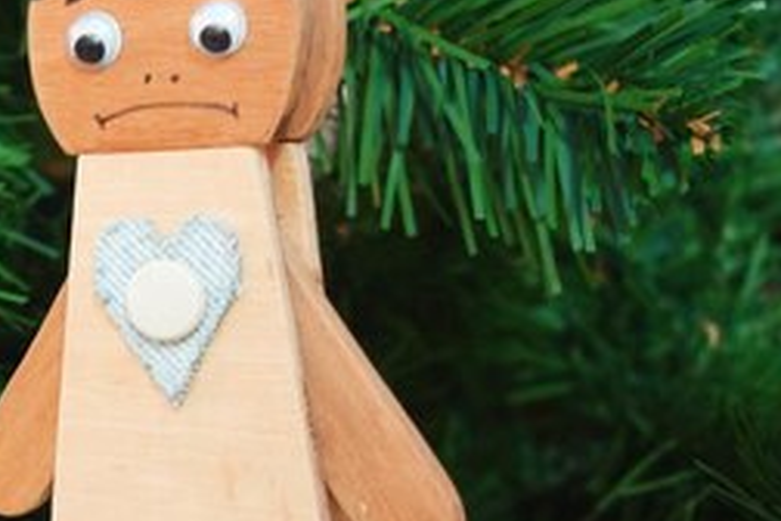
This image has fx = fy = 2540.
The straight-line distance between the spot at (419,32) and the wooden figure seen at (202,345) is 0.051m.
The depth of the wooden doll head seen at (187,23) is 0.304m.
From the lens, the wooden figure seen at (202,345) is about 0.307m away.
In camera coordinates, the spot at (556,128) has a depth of 0.319m.
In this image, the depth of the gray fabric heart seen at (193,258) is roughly 0.309m.
